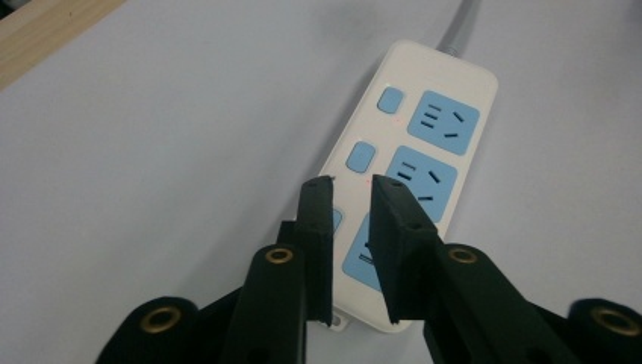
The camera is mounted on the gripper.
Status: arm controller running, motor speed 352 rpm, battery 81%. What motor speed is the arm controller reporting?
352 rpm
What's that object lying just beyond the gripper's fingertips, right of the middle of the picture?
A power strip
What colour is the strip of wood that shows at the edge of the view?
The wood is a light tan colour.
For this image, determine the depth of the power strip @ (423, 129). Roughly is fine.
Estimated at 19 centimeters.
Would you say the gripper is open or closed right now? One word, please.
Open
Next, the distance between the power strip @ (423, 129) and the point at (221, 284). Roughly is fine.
About 14 centimeters apart.
